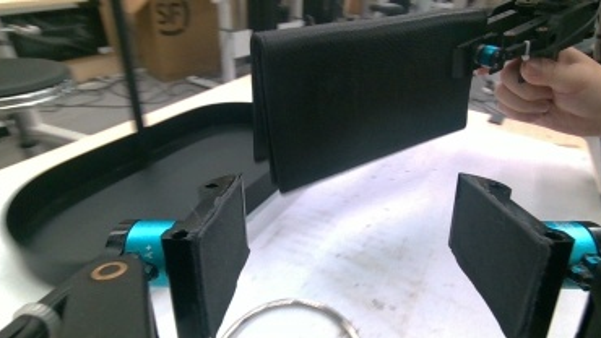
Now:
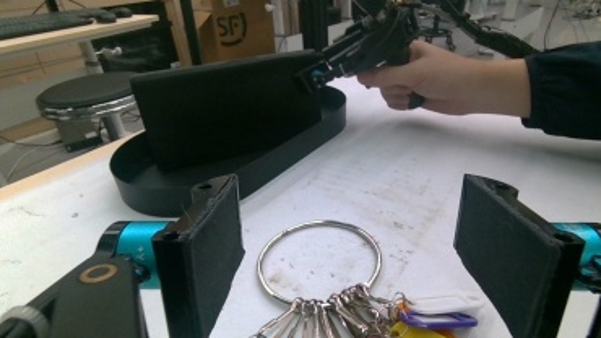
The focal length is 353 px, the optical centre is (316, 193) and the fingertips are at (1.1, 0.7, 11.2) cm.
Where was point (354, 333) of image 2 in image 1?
out of view
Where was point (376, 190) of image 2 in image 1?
[348, 253]
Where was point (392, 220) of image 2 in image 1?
[370, 297]
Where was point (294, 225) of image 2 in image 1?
[256, 307]
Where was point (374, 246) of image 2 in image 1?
[353, 336]
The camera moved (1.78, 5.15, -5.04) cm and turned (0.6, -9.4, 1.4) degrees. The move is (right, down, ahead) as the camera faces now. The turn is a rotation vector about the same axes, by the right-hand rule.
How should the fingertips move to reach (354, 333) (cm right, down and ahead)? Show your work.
In image 1: out of view, so can't triangulate
Depth ≈ 19.3 cm
Right of the camera = (x - centre x) · depth / focal length = (354 - 316) · 19.3 / 353 = 2.1 cm
Down from the camera = (y - centre y) · depth / focal length = (333 - 193) · 19.3 / 353 = 7.7 cm
From the fingertips = (right, down, depth) - fingertips = (2.1, 7.7, 19.3) - (1.1, 0.7, 11.2) = (1.0, 7.0, 8.1) cm
Would the fingertips close on that exact spot? no
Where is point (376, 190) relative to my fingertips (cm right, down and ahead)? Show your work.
In image 1: (348, 253)
Lens distortion: small
Corrected for the turn = (348, 253) rotated by (-0.6, 9.4, -1.4) degrees = (410, 257)
Shift in y = 257 - 190 = 67 px
Pixels from centre = 257 - 193 = 64 px
Depth = (focal length · move down - pixels from centre · move ahead) / shift = (353 · 5.15 - 64 · (-5.04)) / 67 = (1817.95 - (-322.56)) / 67 = 2140.51 / 67 = 31.9 cm
Right of the camera = (x - centre x) · depth / focal length = (376 - 316) · 31.9 / 353 = 5.4 cm
Down from the camera = (y - centre y) · depth / focal length = (190 - 193) · 31.9 / 353 = -0.3 cm
From the fingertips = (right, down, depth) - fingertips = (5.4, -0.3, 31.9) - (1.1, 0.7, 11.2) = (4.3, -1.0, 20.7) cm
Would the fingertips close on that exact spot? no
